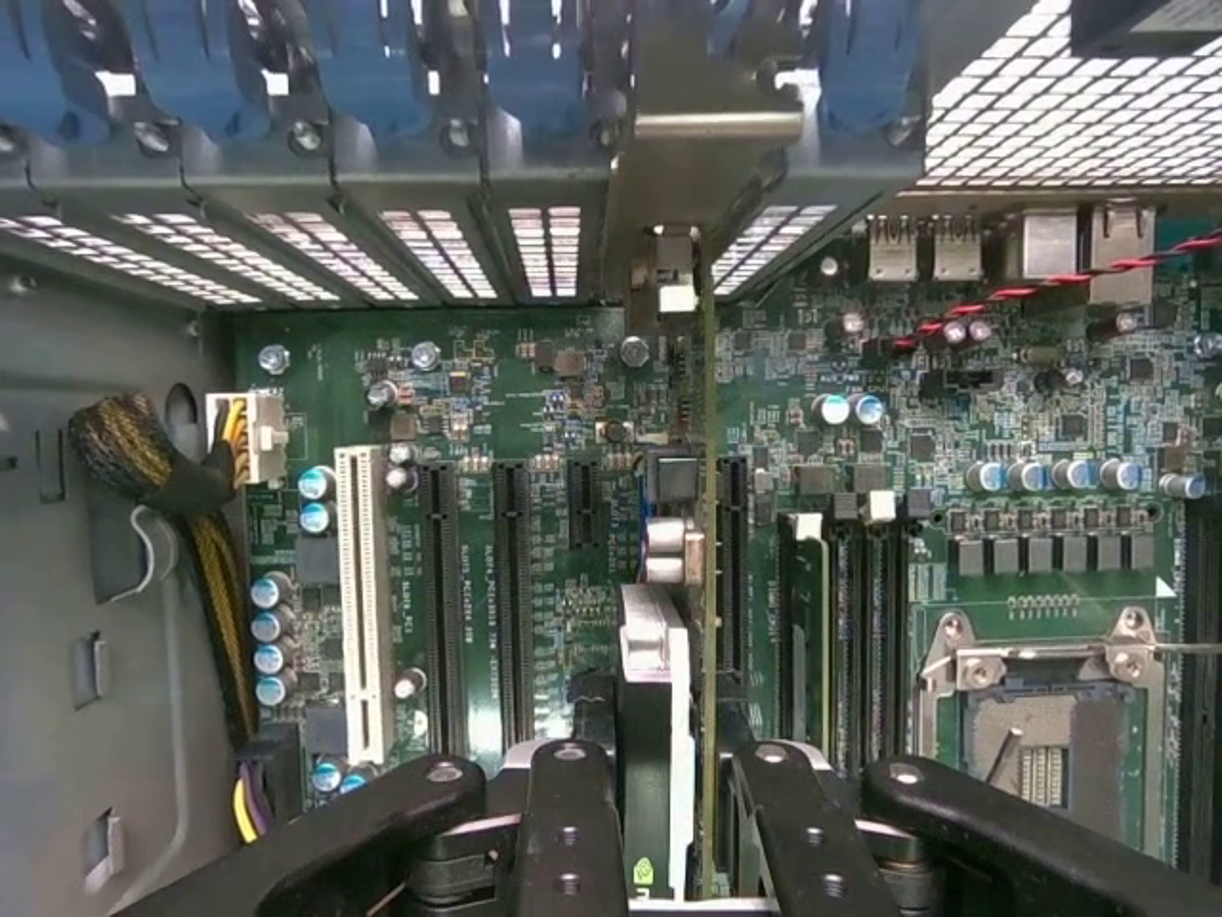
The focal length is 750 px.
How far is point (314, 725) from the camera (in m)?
0.210
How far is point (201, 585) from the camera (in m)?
0.196
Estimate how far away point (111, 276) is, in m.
0.151
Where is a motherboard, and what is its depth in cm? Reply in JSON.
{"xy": [951, 516], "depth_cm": 22.0}
